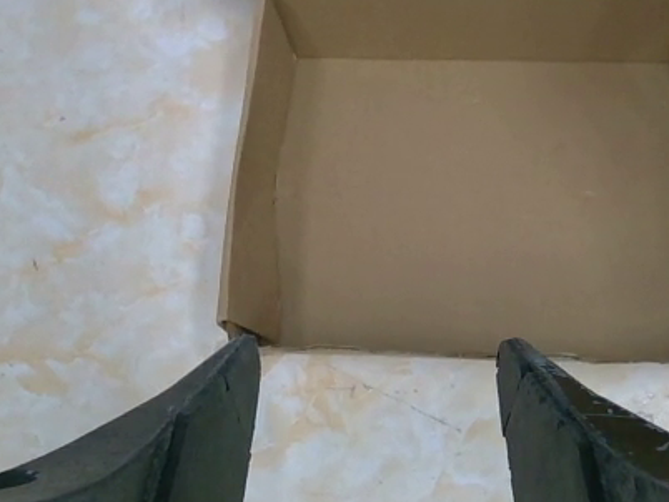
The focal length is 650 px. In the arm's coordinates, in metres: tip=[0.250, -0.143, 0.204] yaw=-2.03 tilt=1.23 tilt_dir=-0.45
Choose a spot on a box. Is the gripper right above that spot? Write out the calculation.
Box: at (511, 67)
Where the gripper would land: (402, 441)
Gap right in the image ≈ 0.068 m
Gap up in the image ≈ 0.215 m
Image right, in the arm's axes = (cos(yaw), sin(yaw)) = (cos(-2.03), sin(-2.03)) = (-0.443, -0.896)
Image up, in the arm's axes = (-sin(yaw), cos(yaw)) = (0.896, -0.443)
Move = gap right × image right + gap up × image up = 0.068 × (-0.443, -0.896) + 0.215 × (0.896, -0.443) = (0.163, -0.156) m
Goal = tip + move = (0.250, -0.143) + (0.163, -0.156) = (0.413, -0.299) m
Length of the move = √(0.163² + (-0.156)²) = 0.226 m
Lined up (within 0.02 m)? 0.226 ≥ 0.02, so no
